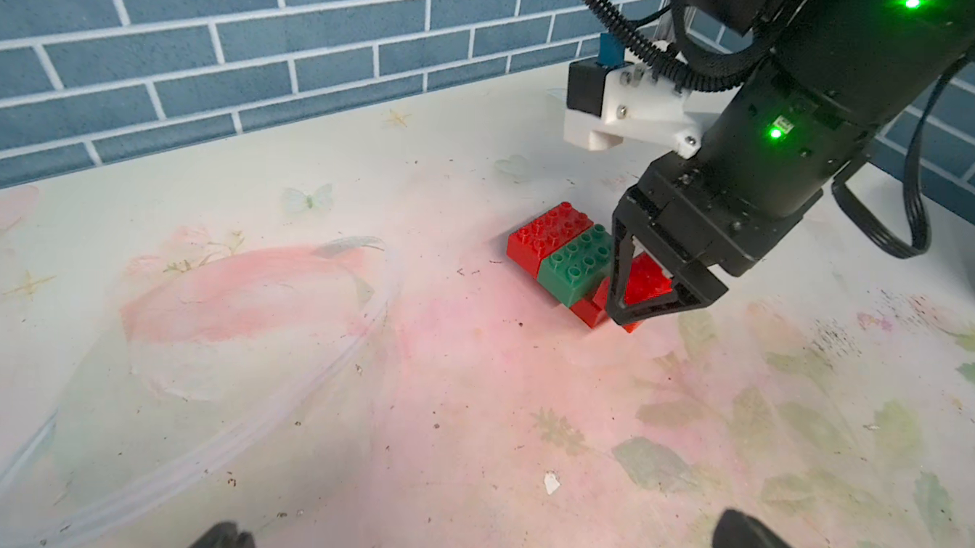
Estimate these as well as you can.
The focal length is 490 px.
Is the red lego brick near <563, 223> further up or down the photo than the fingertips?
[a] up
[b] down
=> a
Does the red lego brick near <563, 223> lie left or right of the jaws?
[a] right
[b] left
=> a
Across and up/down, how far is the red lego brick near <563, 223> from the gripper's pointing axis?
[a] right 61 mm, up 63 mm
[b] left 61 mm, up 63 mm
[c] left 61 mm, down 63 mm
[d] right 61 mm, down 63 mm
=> d
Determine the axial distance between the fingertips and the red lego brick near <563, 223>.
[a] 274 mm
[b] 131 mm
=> a
